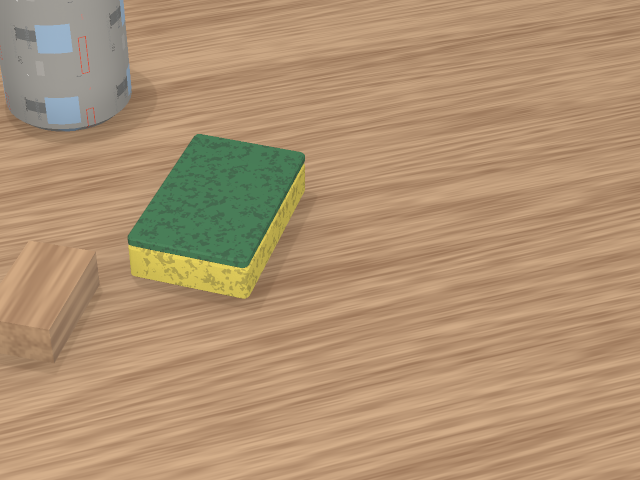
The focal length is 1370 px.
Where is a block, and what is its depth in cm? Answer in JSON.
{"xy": [45, 299], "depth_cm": 74.7}
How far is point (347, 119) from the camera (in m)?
0.93
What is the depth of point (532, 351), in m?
0.75
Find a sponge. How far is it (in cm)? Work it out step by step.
Position in the image: (218, 216)
Edges: (162, 185), (275, 244)
Span in pixels = sqrt((275 - 162)^2 + (244 - 185)^2) = 127 px
Actual span: about 7.7 cm
Distance from the camera = focal length * actual span / span in pixels = 1370 * 7.7 / 127 = 83.1 cm
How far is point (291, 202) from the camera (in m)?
0.84
